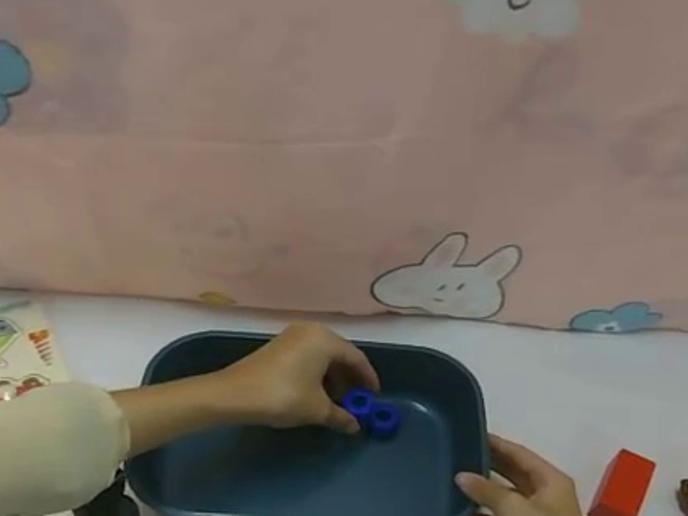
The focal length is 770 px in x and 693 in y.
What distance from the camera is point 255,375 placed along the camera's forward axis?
470 millimetres

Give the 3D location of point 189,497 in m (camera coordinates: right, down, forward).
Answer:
(-0.112, 0.192, 0.542)

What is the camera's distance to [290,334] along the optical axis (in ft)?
1.698

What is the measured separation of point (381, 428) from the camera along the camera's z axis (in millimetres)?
588

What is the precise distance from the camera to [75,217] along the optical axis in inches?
22.04

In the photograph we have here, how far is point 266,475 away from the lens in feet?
1.842

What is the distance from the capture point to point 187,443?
573 millimetres

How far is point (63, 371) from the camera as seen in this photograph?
0.619 meters

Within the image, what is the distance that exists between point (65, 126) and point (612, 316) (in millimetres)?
466

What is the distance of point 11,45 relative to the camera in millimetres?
447

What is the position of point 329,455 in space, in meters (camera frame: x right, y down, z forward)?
(-0.011, 0.170, 0.578)

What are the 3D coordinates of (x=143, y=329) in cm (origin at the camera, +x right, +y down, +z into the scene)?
(-16.9, 7.0, 66.4)

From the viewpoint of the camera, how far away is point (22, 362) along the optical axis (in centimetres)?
62.0
